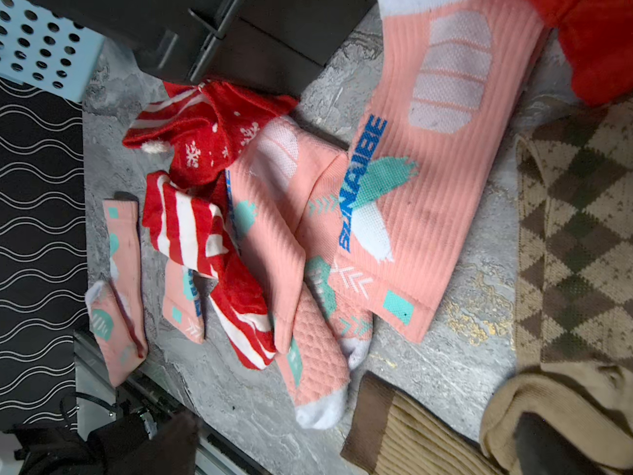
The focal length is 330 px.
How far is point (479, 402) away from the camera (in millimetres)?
195

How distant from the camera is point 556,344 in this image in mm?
157

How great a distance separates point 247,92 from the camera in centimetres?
25.4

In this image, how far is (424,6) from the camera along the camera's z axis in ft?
0.603

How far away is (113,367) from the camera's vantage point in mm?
523

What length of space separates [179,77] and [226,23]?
4.5 cm

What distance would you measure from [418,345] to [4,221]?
0.710 meters

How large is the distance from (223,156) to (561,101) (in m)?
0.227

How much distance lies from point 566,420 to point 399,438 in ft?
0.366

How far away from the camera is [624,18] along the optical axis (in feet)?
0.420

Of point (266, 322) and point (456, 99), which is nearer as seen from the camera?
point (456, 99)

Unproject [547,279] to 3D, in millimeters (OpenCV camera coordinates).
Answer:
(124, 21, 159)

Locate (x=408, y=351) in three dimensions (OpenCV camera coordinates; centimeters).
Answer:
(6.8, 7.7, 22.8)

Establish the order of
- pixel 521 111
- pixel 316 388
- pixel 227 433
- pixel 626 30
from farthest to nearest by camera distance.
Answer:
pixel 227 433 → pixel 316 388 → pixel 521 111 → pixel 626 30

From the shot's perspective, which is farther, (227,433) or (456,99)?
(227,433)

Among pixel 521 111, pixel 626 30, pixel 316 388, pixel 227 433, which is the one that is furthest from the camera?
pixel 227 433

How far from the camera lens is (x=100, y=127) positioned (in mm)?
564

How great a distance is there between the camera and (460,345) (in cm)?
20.2

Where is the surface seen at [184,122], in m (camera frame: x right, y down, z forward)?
(-0.104, -0.087, 0.288)

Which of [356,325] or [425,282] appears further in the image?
[356,325]

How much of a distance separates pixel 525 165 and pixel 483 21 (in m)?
0.075

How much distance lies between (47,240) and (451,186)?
28.77 inches

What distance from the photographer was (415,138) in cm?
19.9
